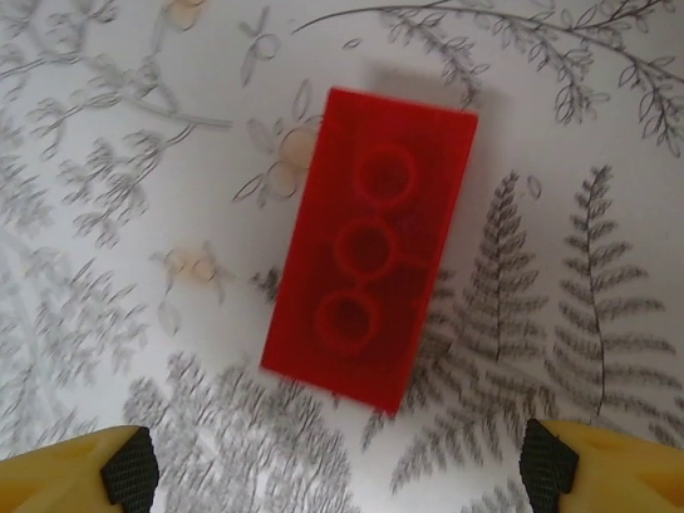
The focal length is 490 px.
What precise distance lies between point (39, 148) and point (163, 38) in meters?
0.053

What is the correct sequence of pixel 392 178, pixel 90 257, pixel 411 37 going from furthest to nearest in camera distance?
pixel 90 257
pixel 411 37
pixel 392 178

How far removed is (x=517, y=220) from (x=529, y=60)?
0.038m

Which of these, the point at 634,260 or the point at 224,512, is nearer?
the point at 634,260

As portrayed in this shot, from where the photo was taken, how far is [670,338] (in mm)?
109

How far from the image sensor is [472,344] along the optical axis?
4.70 inches

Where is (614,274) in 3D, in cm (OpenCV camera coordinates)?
(6.2, 0.4, 11.2)

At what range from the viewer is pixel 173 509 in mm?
139

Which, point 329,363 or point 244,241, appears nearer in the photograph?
point 329,363

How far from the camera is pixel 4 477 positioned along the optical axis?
7.0 centimetres

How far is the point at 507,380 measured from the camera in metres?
0.117

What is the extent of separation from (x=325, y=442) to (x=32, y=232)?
111 mm

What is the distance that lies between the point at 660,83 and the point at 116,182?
14.3 centimetres

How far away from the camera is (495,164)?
0.118m

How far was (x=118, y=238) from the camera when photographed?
0.469 feet

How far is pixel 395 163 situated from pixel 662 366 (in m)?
0.075

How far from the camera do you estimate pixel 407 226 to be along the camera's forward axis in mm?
101

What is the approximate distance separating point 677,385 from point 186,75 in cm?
14.6

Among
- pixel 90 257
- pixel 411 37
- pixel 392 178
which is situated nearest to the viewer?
pixel 392 178

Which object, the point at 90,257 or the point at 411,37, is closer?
the point at 411,37

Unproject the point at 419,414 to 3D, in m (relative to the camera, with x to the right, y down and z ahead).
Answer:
(0.019, 0.040, 0.122)

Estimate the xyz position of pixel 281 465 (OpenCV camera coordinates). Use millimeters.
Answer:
(-16, 57, 131)

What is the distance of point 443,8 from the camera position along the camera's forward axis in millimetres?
121
